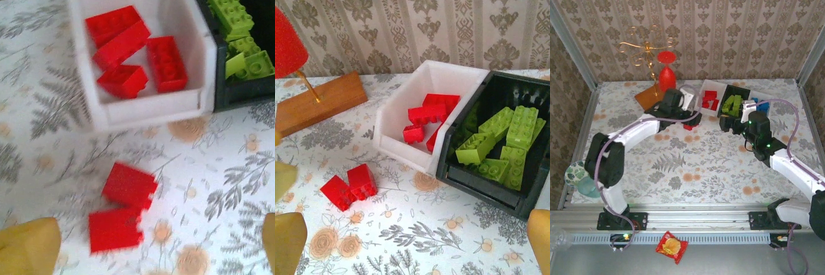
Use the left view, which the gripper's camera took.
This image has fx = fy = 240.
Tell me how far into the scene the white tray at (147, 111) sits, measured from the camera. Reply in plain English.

The depth is 22.8 cm.

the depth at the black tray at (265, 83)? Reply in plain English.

24.3 cm from the camera.

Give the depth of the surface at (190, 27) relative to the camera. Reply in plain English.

I'd estimate 23.6 cm.

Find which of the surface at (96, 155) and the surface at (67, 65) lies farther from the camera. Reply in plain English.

The surface at (67, 65) sits farther back.

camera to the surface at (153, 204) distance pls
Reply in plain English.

I'd say 23.3 cm.

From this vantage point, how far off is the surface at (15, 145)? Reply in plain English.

Estimated at 25.1 cm.

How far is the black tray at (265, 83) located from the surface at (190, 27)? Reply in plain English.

I get 9.8 cm.

